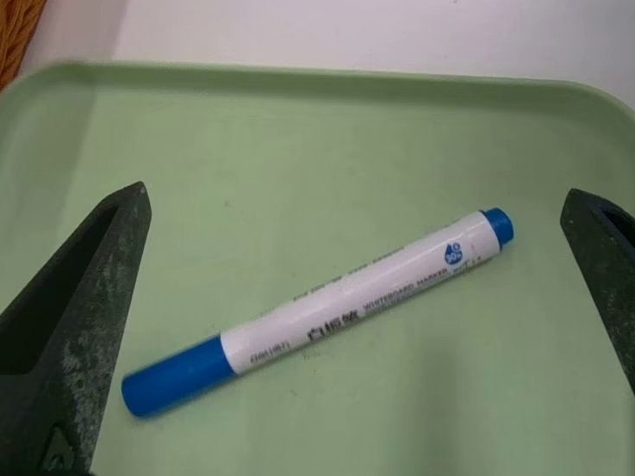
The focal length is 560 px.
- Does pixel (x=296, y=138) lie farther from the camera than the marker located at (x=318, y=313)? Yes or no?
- yes
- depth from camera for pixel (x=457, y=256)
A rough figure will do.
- roughly 0.19 m
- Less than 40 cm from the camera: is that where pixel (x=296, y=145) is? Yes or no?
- yes
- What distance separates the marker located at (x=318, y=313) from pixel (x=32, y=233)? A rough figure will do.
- roughly 0.13 m
